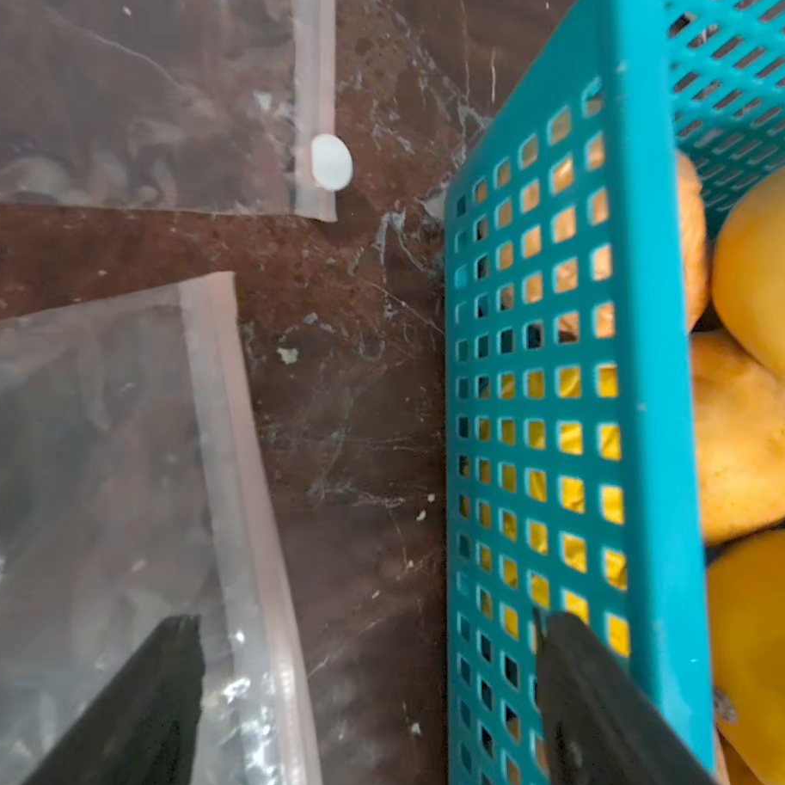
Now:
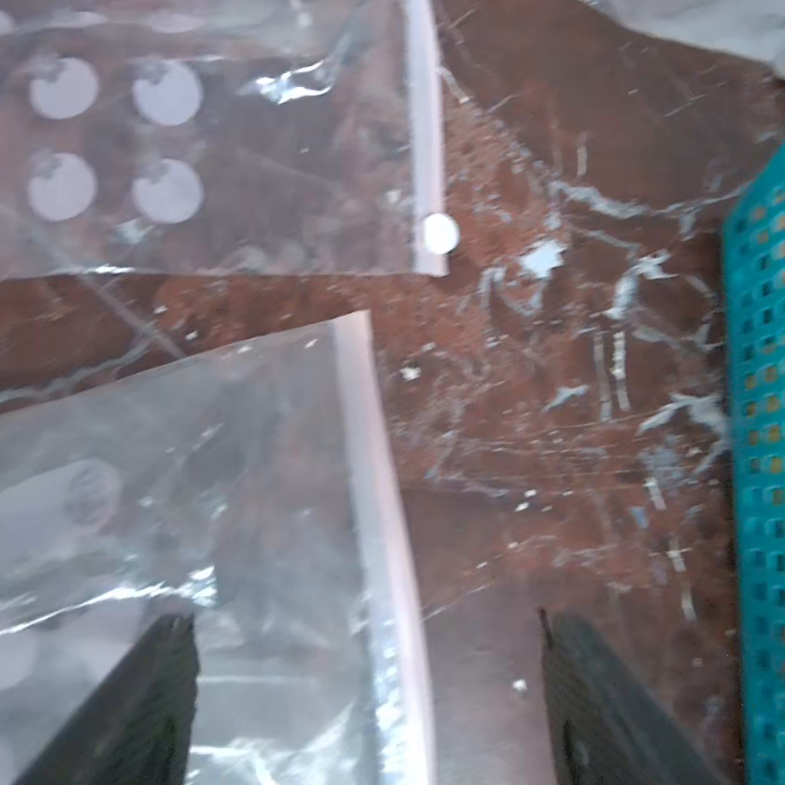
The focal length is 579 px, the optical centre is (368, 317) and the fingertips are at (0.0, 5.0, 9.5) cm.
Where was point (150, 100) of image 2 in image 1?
out of view
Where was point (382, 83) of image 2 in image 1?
out of view
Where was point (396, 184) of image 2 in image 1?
[269, 84]
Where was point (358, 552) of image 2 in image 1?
[226, 622]
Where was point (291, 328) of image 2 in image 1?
[114, 293]
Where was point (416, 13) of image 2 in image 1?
out of view
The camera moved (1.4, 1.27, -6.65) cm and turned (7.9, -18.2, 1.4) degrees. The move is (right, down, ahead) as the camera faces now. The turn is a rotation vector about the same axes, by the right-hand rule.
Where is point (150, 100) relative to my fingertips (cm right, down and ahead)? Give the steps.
Same point in image 1: out of view, so can't triangulate
Depth by eye ≈ 23.2 cm
Right of the camera ≈ -8.8 cm
Down from the camera ≈ -8.2 cm
From the fingertips = (right, down, depth) - fingertips = (-8.8, -8.2, 23.2) - (0.0, 5.0, 9.5) = (-8.8, -13.2, 13.7) cm
Between the fingers? no
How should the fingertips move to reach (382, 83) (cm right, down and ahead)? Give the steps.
Same point in image 1: out of view, so can't triangulate
Depth by eye ≈ 25.0 cm
Right of the camera ≈ 0.6 cm
Down from the camera ≈ -9.5 cm
From the fingertips = (right, down, depth) - fingertips = (0.6, -9.5, 25.0) - (0.0, 5.0, 9.5) = (0.6, -14.5, 15.5) cm
Between the fingers? no
